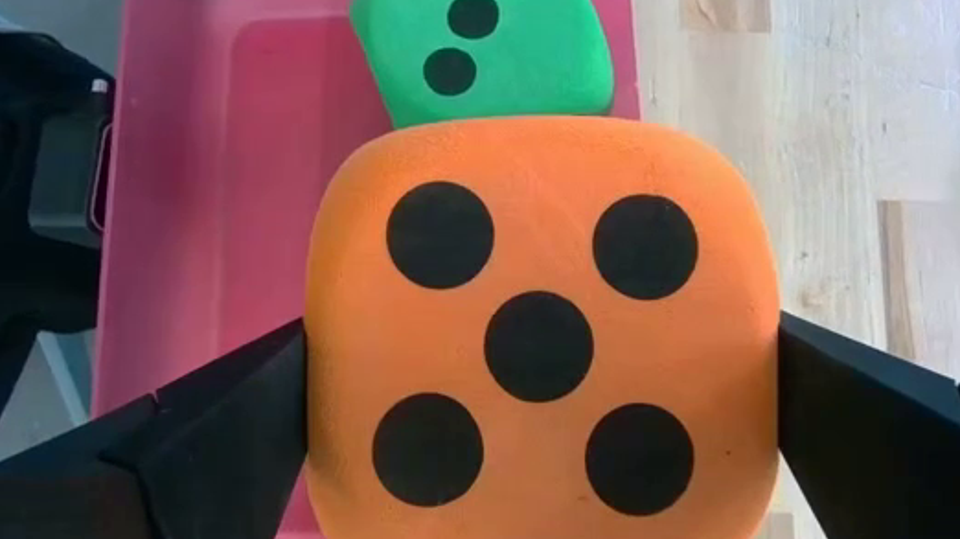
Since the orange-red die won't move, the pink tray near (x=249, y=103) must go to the right in the image to meet it.
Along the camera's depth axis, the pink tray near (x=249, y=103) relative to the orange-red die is farther.
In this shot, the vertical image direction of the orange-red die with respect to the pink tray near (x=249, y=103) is down.
